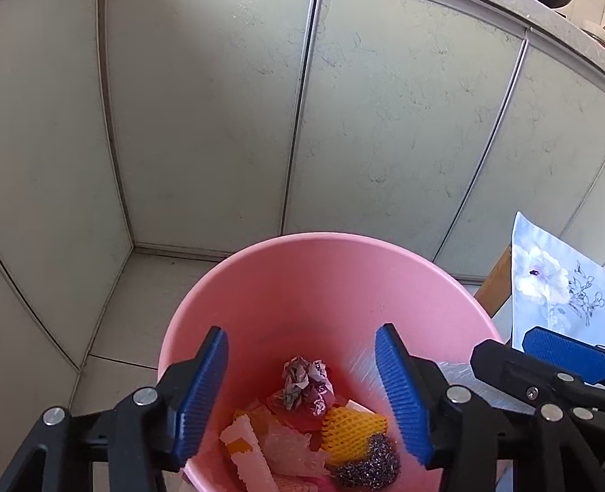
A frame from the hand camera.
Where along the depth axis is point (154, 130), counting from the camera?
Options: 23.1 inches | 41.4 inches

23.1 inches

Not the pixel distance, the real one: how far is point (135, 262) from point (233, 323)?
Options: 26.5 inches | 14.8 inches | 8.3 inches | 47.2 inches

26.5 inches

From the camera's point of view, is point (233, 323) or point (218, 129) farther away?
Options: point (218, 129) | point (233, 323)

point (218, 129)

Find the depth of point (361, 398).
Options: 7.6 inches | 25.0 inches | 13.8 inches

13.8 inches

